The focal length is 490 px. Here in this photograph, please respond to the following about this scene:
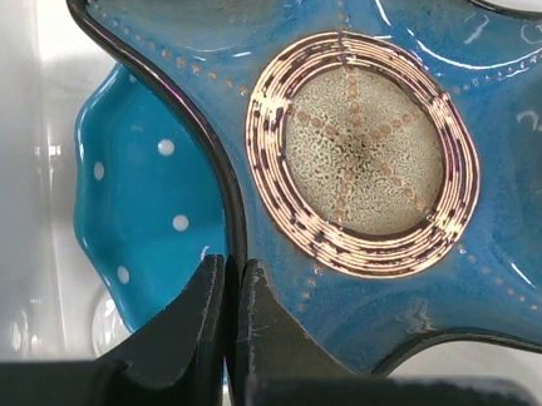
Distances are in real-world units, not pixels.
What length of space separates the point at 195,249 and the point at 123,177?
4.9cm

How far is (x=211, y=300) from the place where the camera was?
0.11 meters

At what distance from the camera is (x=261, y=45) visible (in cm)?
16.8

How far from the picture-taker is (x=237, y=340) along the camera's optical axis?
88mm

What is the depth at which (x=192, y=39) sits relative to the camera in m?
0.15

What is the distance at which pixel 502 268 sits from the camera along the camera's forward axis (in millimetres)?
189

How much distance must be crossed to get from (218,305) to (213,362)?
0.081 ft

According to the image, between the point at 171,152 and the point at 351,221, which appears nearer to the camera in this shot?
the point at 351,221

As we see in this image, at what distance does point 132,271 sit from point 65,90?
0.10m

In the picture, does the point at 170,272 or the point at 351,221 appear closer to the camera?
the point at 351,221

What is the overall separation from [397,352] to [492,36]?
133 millimetres

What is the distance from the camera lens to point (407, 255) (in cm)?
18.1

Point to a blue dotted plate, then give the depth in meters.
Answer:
(149, 211), 0.230 meters

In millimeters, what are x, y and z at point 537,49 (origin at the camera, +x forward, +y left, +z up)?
(200, -110, 64)

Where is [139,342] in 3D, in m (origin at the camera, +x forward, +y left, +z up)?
(0.084, 0.023, -0.024)

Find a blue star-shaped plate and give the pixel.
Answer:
(363, 153)

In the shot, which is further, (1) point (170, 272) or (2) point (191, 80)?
(1) point (170, 272)

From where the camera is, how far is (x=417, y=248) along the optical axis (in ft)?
0.60

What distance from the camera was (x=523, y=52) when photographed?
20.1 cm
